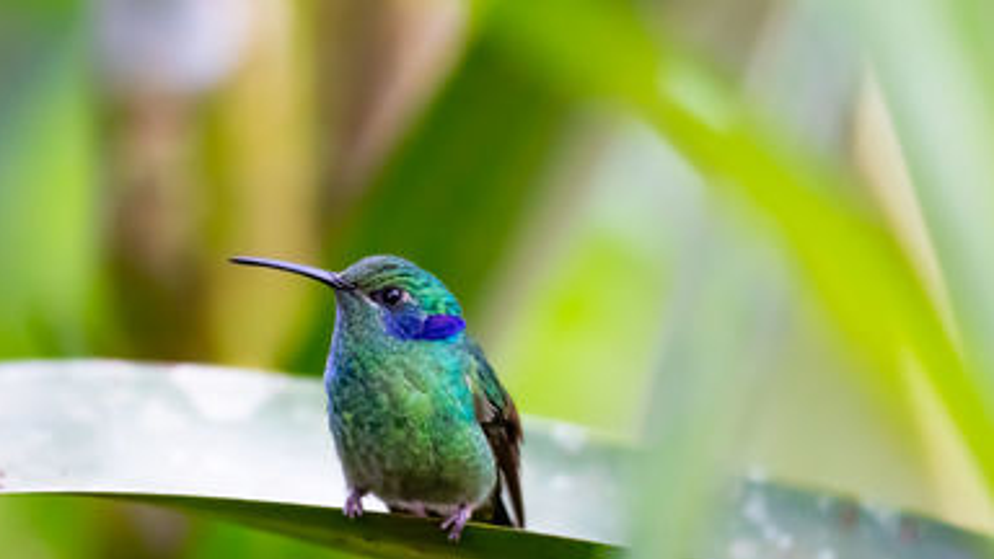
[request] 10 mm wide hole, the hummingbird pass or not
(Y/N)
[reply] N
